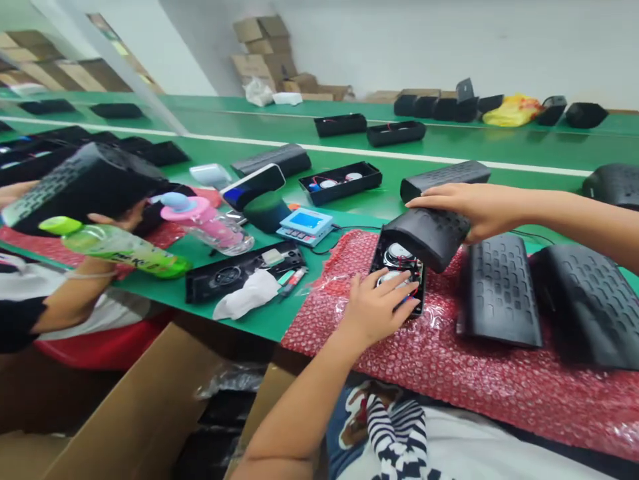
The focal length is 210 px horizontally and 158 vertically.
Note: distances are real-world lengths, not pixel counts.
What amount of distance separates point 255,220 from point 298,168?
1.204 ft

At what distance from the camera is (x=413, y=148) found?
2.844 ft

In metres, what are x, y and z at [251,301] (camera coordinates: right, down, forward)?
(-0.110, 0.143, 0.407)

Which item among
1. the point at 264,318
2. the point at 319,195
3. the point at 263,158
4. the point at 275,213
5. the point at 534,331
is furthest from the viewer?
the point at 263,158

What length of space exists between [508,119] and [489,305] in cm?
113.1

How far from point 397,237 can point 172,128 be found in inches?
57.27

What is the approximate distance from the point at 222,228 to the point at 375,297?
0.357 metres

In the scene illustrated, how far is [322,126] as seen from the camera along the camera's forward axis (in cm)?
100.6

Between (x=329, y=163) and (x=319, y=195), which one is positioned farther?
(x=329, y=163)

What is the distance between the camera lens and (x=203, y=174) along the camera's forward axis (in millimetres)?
569

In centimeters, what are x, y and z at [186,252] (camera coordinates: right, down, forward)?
(-29.2, 4.0, 58.8)

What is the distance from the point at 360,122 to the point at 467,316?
110.7cm

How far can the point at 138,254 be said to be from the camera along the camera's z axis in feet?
1.574

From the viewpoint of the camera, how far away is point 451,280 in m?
0.358

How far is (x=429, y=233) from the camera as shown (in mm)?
203

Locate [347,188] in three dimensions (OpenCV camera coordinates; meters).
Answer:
(0.083, -0.193, 0.601)

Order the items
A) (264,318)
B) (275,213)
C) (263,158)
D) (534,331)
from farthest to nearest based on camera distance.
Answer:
(263,158) → (275,213) → (264,318) → (534,331)

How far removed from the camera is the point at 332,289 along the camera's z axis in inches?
16.25

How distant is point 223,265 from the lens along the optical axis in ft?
1.698

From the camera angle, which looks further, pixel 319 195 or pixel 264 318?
pixel 319 195

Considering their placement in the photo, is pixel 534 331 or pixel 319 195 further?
pixel 319 195

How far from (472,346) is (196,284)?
21.09 inches

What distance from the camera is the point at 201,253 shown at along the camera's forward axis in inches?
22.81
